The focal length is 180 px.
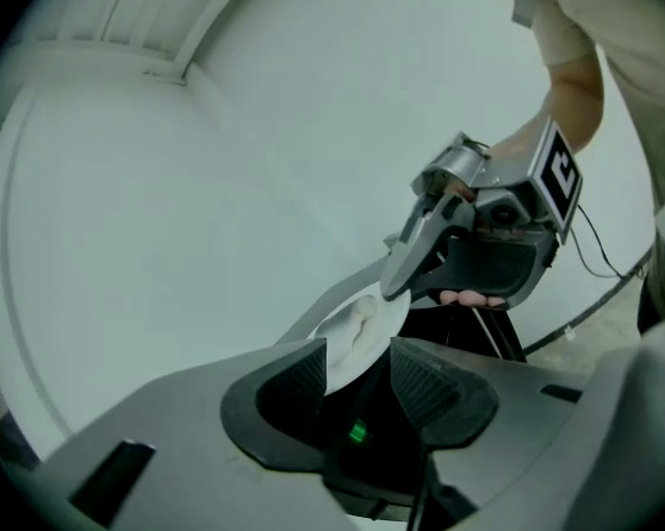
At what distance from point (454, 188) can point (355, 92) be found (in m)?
0.65

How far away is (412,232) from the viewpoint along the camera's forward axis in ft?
0.45

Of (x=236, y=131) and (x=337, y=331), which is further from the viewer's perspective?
(x=236, y=131)

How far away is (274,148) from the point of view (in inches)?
26.19

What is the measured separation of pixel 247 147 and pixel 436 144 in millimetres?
792

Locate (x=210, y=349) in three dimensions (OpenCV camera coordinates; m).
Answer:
(-0.273, 0.188, 0.352)

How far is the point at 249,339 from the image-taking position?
424mm

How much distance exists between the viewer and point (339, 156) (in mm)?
589

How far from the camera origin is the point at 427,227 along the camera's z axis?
5.10 inches

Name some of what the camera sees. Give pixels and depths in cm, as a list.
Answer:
- plate (358, 330): 16.0 cm

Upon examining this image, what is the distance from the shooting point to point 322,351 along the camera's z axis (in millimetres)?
91

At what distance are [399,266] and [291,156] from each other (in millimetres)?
714

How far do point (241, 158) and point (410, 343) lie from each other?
0.91 m

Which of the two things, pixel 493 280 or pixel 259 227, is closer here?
pixel 493 280

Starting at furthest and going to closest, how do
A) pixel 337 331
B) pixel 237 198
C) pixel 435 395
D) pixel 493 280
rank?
pixel 237 198 → pixel 337 331 → pixel 493 280 → pixel 435 395

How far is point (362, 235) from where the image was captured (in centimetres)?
68.1

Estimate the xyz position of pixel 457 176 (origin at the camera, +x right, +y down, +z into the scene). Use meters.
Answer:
(0.103, -0.074, 0.118)

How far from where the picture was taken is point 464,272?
13.2 centimetres
